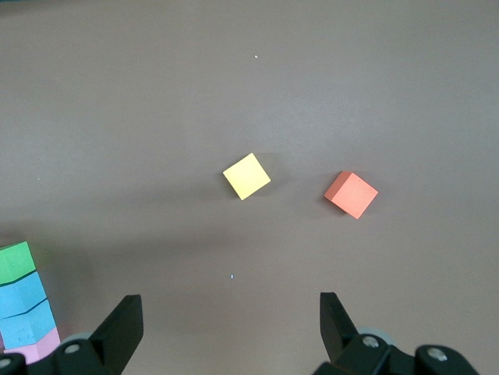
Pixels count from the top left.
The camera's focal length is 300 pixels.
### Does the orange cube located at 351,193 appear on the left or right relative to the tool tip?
Right

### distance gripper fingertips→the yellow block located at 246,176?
37.5cm

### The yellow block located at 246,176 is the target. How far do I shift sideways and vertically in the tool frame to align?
Right: 0.6cm and up: 3.9cm

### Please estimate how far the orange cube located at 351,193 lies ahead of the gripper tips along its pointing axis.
37.6cm

